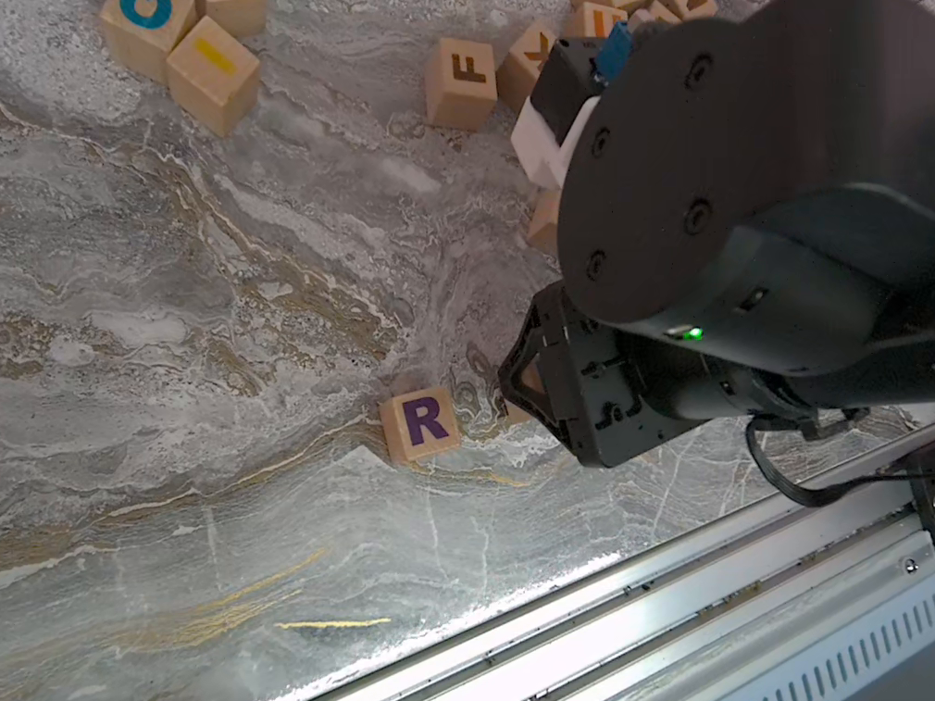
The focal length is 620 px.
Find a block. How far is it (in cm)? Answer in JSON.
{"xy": [213, 67], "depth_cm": 28.0}
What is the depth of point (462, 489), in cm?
33.1
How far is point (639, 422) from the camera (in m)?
0.240
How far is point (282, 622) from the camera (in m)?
0.293
